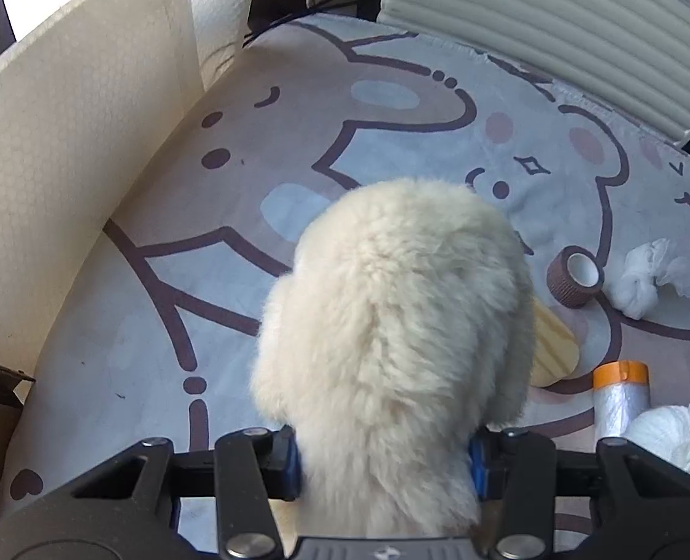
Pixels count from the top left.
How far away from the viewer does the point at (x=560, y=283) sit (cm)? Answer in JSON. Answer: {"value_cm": 32}
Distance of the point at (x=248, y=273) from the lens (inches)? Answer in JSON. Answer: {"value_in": 12}
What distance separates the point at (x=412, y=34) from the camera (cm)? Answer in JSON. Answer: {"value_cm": 47}
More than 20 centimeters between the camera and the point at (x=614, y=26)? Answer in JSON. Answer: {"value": true}
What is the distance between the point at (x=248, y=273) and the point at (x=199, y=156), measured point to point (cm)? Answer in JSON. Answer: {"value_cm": 13}
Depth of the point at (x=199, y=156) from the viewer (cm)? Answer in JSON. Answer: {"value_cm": 37}
